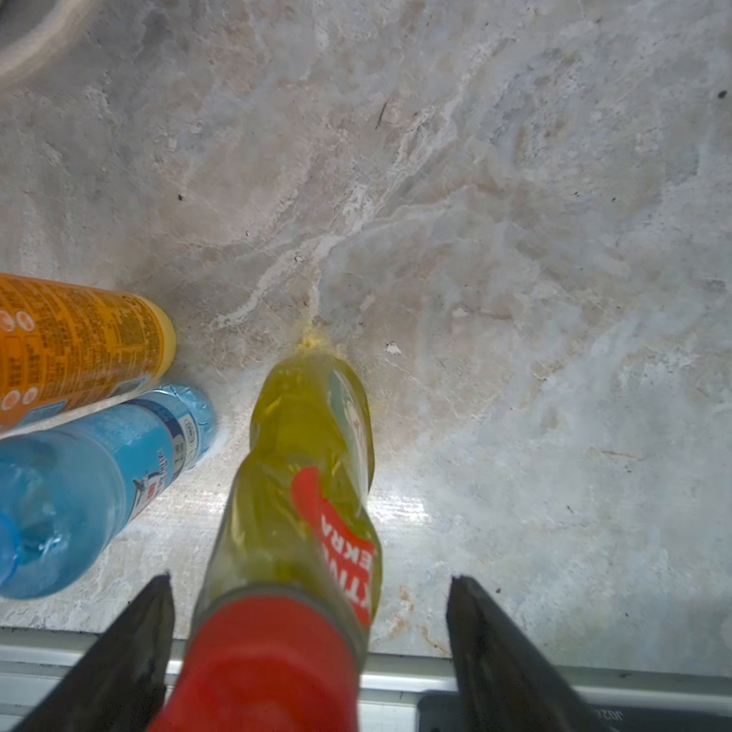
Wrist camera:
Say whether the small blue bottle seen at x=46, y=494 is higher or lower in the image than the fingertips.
higher

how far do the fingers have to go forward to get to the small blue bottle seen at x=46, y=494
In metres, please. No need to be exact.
0.03 m

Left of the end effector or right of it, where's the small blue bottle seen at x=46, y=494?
left

